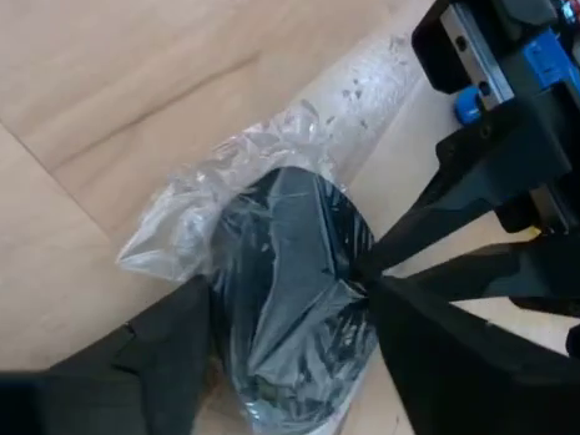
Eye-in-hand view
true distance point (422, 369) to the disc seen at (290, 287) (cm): 4.7
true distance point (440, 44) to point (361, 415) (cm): 14.7
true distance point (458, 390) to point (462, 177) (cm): 7.7
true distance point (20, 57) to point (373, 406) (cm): 15.0
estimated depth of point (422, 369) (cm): 8.4
